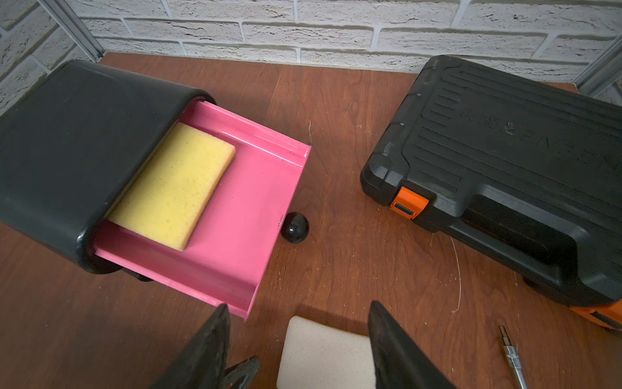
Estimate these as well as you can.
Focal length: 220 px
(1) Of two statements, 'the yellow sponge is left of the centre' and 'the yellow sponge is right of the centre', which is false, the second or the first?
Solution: the second
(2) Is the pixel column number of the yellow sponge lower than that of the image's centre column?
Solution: yes
